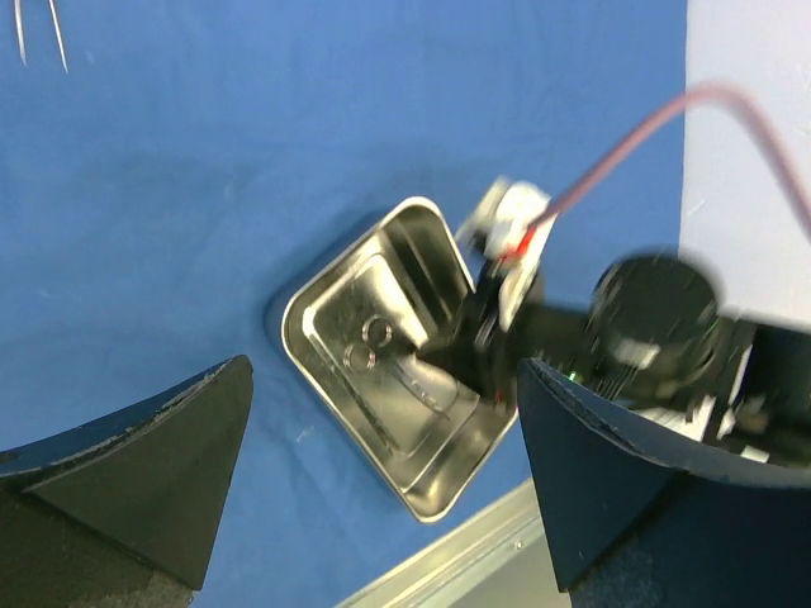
<question>Where's the tray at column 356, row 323 relative to the claw, left or right?</question>
<answer>left</answer>
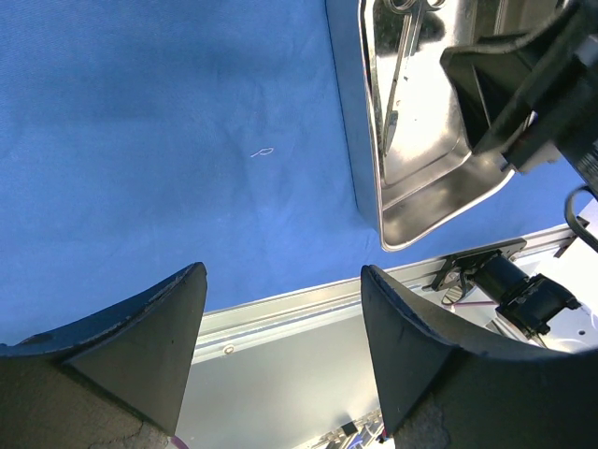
<question>Where's the cloth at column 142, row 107 relative to the claw, left or right?</question>
<answer>left</answer>
